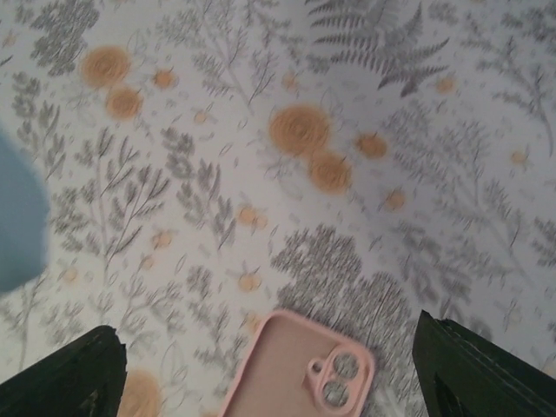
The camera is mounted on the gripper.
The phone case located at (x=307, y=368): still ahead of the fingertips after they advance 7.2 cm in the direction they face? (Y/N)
Y

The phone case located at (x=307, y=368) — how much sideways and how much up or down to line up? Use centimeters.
Right by 1.9 cm, then down by 11.8 cm

